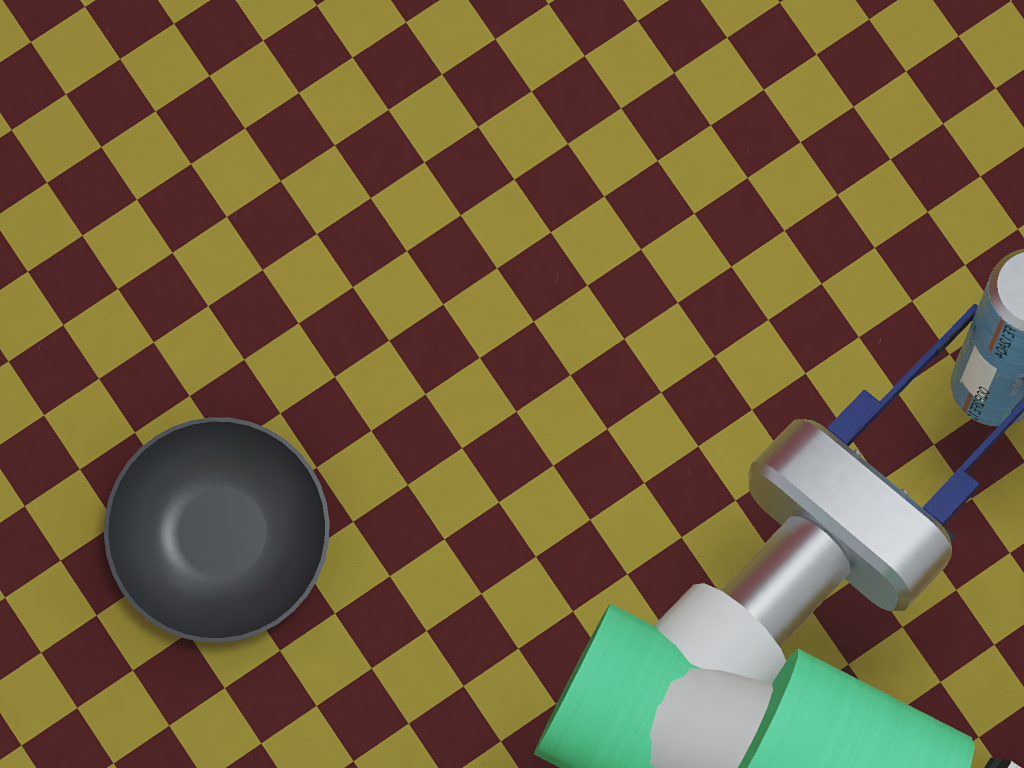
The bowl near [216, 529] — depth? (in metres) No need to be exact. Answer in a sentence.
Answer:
The estimated depth of the bowl near [216, 529] from the camera is 1.8 metres.
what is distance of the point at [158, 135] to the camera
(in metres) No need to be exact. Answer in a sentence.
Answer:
The distance between the camera and the point at [158, 135] comes out to 1.8 metres.
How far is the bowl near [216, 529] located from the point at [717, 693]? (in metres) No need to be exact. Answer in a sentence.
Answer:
Measured in 3D, the distance from the bowl near [216, 529] to the point at [717, 693] is 0.6 metres.
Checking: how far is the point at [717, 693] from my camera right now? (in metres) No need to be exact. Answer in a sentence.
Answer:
The range from the camera to the point at [717, 693] is 1.3 metres.
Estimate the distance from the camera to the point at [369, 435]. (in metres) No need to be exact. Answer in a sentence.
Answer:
The depth of the point at [369, 435] is 1.8 metres.
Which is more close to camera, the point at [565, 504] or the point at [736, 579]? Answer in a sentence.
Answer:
Of the point at [565, 504] and the point at [736, 579], the lower depth value goes to the point at [736, 579].
